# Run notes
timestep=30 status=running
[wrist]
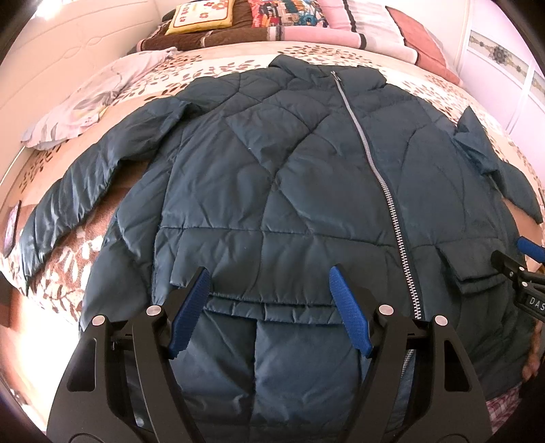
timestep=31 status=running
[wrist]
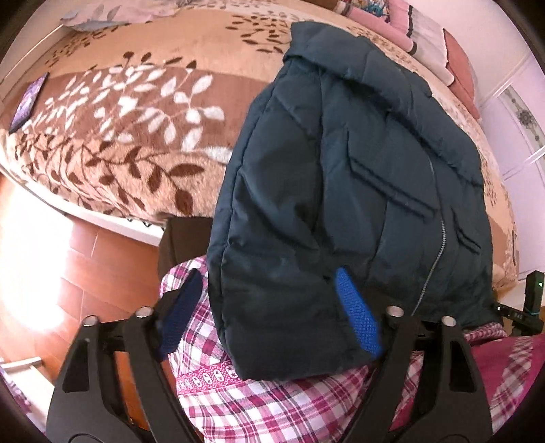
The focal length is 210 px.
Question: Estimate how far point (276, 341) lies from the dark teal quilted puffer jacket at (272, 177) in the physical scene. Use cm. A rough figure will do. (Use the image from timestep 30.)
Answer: 13

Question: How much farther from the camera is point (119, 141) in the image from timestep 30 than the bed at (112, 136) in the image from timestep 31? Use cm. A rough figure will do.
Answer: 3

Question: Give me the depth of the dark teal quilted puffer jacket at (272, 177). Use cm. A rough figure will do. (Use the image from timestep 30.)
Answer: 17

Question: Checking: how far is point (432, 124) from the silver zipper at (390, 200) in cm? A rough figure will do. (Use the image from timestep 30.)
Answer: 26

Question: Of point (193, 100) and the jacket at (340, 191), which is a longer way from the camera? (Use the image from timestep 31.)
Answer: point (193, 100)

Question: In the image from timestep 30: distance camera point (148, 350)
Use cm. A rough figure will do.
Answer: 5

